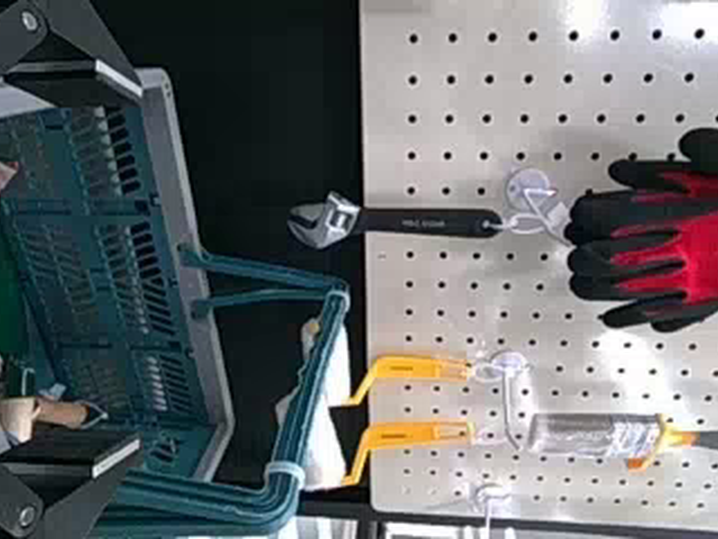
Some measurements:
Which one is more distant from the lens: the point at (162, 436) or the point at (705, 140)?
the point at (162, 436)
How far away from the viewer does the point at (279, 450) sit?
21.3 cm
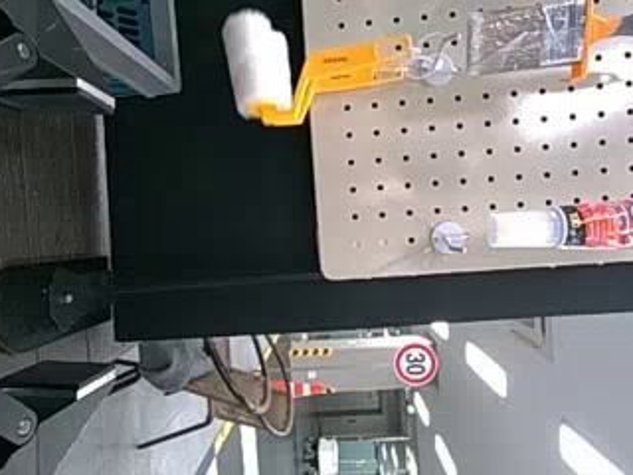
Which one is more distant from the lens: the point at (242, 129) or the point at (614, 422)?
the point at (614, 422)
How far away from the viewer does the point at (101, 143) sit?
52.4 cm
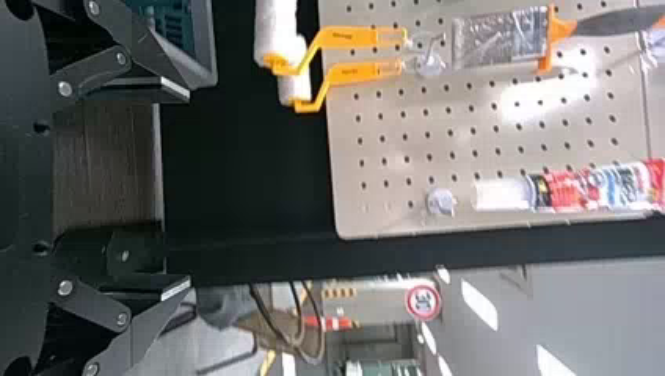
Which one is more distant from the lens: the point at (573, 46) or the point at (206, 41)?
the point at (573, 46)
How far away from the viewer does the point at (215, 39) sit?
48.4 cm
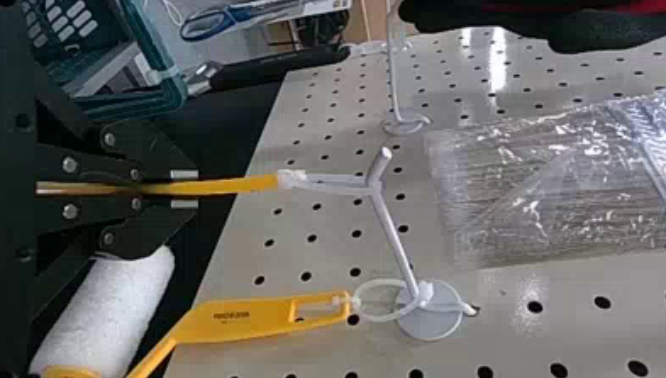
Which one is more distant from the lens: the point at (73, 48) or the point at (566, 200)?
the point at (73, 48)
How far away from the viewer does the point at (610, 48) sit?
18.6 cm
